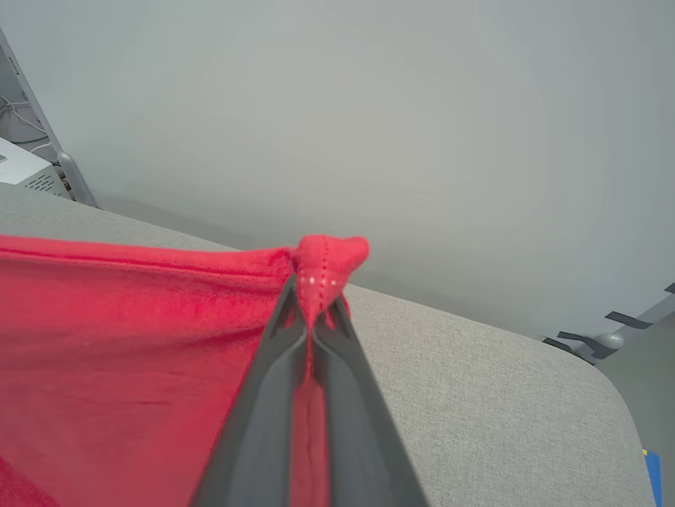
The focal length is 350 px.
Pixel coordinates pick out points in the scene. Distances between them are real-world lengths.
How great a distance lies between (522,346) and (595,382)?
90 millimetres

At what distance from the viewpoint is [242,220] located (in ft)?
2.301

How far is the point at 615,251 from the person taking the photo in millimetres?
503

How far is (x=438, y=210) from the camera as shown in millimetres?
538

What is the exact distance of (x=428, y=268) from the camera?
0.632 m

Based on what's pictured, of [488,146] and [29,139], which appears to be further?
[29,139]

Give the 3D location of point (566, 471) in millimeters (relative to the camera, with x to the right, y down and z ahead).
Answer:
(219, 209, 346)

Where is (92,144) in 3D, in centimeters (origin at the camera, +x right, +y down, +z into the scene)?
(-52.7, -23.5, 68.1)

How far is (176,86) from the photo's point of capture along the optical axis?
513 millimetres

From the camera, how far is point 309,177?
563 mm

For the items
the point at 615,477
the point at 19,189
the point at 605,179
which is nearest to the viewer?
the point at 615,477

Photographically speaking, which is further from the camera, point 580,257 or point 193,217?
point 193,217

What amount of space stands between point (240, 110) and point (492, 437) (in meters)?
0.522

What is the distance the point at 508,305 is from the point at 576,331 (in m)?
0.123

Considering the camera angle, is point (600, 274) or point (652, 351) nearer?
point (600, 274)

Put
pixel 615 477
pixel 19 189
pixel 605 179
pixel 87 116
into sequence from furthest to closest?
pixel 87 116
pixel 19 189
pixel 605 179
pixel 615 477

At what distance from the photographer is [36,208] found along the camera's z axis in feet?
1.502

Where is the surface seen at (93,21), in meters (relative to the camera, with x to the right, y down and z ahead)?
(-0.367, -0.352, 0.468)

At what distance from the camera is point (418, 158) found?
48.4cm

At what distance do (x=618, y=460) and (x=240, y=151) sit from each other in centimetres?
62.2

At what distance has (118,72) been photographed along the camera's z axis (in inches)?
20.56

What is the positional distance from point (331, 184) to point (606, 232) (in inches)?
14.94

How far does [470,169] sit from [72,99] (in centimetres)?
71.9
